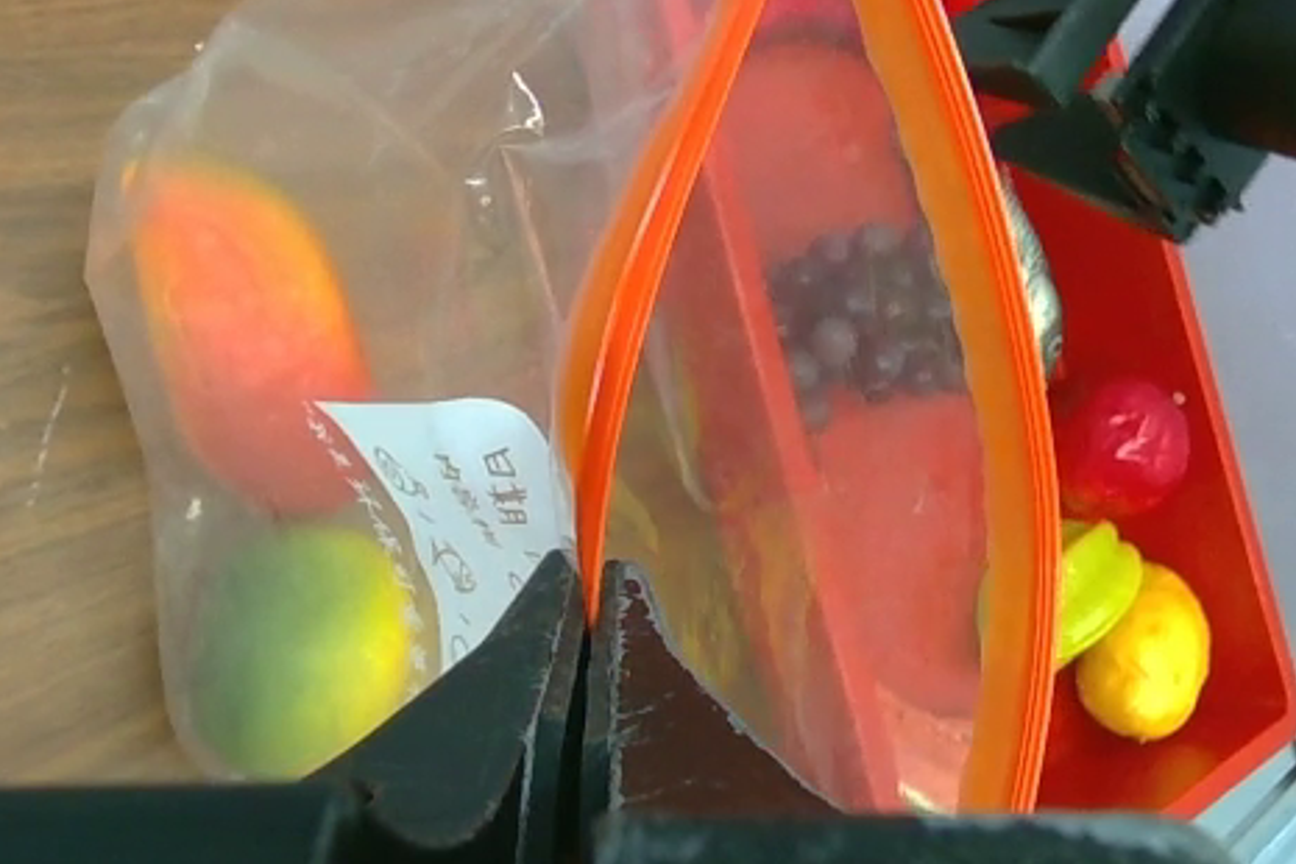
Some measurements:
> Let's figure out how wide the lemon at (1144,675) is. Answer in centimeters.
5.3 cm.
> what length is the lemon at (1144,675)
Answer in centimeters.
8.0 cm.
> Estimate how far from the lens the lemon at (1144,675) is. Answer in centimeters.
52.6 cm.
